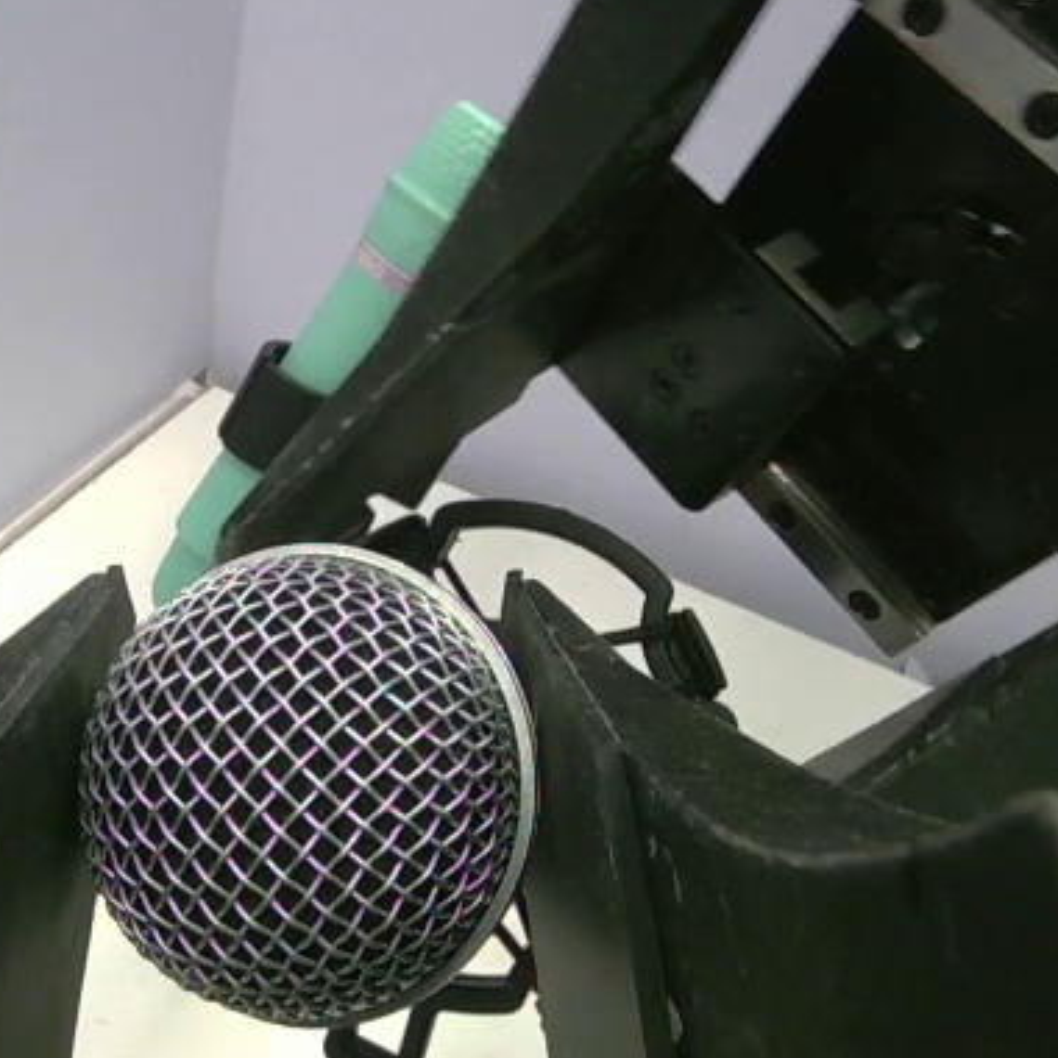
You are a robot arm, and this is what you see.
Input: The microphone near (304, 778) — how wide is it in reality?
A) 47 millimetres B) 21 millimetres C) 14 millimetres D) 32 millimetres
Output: A) 47 millimetres
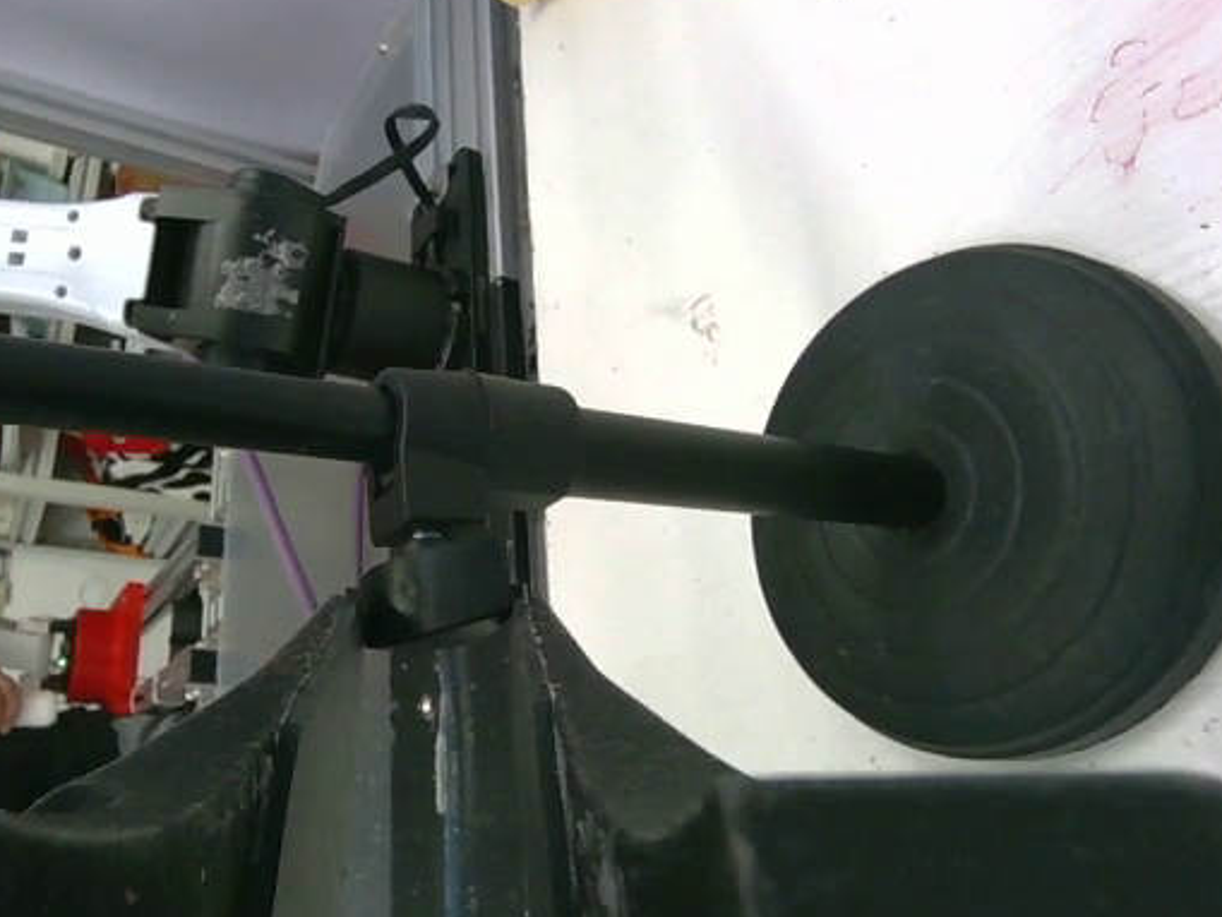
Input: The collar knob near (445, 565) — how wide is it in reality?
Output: 16 millimetres.
